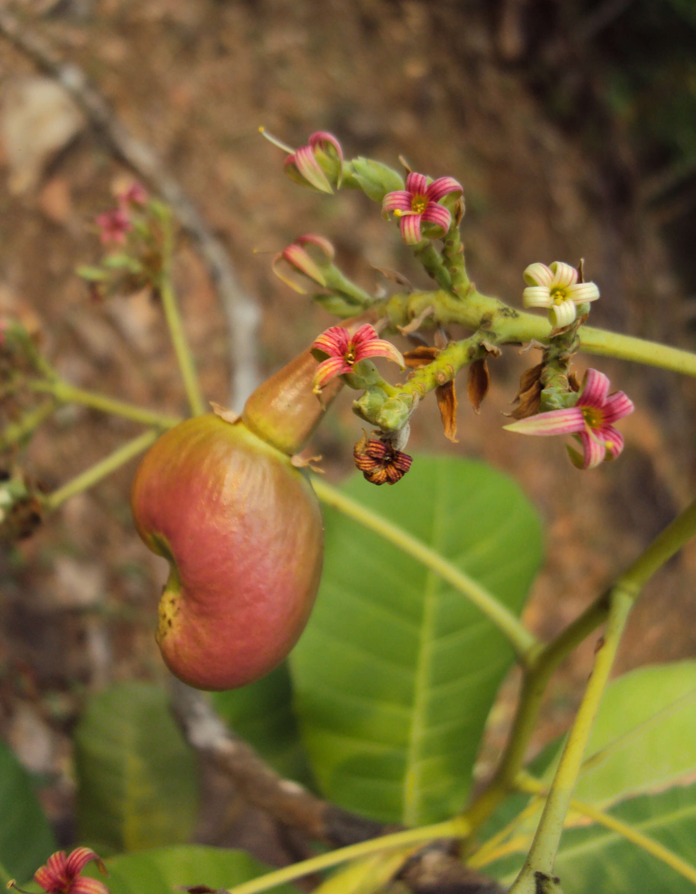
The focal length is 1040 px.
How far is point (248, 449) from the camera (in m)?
0.135
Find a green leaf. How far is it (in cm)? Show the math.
Location: (412, 642)
Endpoints: (366, 813), (460, 459)
Size in the image = sqrt((460 - 366)^2 + (813 - 459)^2) = 366 px
Actual size: about 7.2 cm
Depth = focal length * actual size / size in the image = 1040 * 7.2 / 366 = 20.5 cm
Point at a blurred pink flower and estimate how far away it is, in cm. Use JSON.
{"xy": [349, 351], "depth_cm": 12.5}
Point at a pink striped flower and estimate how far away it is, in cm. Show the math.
Location: (585, 421)
Endpoints: (507, 430), (632, 410)
Size in the image = sqrt((632 - 507)^2 + (430 - 410)^2) = 127 px
Actual size: about 1.5 cm
Depth = focal length * actual size / size in the image = 1040 * 1.5 / 127 = 12.3 cm
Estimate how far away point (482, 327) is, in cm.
12.5
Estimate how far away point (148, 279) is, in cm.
19.5
